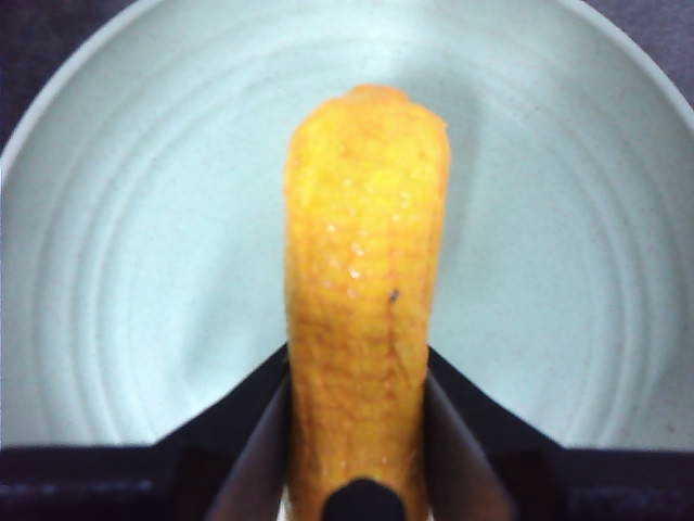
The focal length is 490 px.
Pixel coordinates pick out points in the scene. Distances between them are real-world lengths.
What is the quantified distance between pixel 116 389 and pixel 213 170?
0.227ft

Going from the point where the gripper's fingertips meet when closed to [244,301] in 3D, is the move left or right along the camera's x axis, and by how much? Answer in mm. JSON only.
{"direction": "left", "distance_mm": 33}

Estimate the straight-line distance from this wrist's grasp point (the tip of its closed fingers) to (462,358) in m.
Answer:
0.04

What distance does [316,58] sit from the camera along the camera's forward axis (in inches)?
5.45

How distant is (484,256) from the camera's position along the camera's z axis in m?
0.15

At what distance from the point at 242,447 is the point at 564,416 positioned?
106 mm

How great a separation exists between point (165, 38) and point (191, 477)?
0.11 meters

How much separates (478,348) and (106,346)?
109mm

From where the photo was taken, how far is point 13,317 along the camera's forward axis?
128 mm

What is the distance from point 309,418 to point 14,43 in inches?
5.66

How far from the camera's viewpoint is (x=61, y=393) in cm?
13.7

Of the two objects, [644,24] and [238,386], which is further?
[644,24]

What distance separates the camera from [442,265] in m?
0.15

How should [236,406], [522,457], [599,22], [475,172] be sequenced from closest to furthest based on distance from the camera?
[522,457]
[236,406]
[599,22]
[475,172]

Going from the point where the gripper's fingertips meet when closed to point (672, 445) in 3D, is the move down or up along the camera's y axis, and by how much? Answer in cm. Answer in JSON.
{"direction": "down", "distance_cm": 2.5}

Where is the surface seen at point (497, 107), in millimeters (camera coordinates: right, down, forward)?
(41, -44, 142)

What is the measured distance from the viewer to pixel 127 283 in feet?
0.47

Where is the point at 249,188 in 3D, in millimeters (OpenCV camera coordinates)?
(-31, -21, 144)

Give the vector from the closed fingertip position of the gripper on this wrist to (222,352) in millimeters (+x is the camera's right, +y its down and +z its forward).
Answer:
(-39, 2, 12)

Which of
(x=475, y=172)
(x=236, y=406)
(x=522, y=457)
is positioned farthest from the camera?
(x=475, y=172)

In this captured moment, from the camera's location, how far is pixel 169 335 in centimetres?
14.5

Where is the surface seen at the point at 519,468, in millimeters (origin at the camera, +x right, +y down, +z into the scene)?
(22, 28, 67)

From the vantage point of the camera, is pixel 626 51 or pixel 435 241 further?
pixel 626 51

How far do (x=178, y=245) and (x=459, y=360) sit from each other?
3.55 inches

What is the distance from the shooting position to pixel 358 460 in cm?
9.6

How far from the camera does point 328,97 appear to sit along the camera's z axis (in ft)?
0.47
